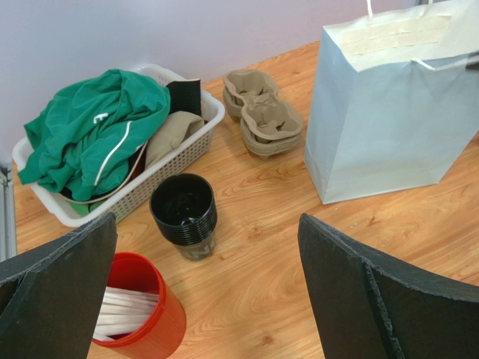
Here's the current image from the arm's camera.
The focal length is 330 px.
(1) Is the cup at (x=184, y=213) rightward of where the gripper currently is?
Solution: No
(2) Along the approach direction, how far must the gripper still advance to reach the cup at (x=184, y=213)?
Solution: I'd say 21.4 cm.
